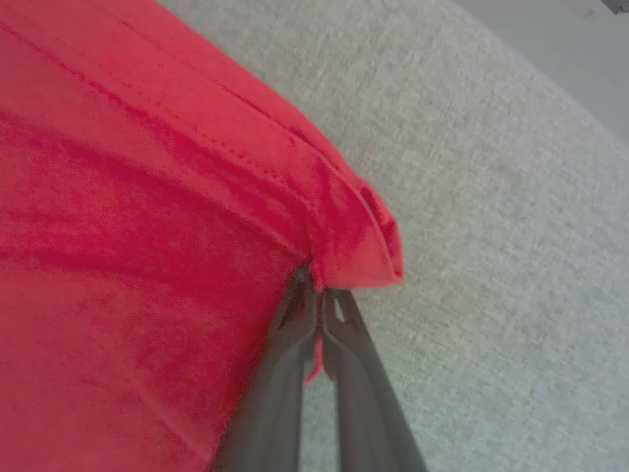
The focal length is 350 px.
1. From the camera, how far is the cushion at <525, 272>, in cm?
11.6 cm.
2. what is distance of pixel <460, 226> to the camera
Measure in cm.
11.0 cm.
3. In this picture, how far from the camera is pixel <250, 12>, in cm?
9.7 cm.
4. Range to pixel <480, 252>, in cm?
11.2 cm.
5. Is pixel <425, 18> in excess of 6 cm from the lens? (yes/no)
Yes.
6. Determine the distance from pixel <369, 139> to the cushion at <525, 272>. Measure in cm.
6.8 cm.
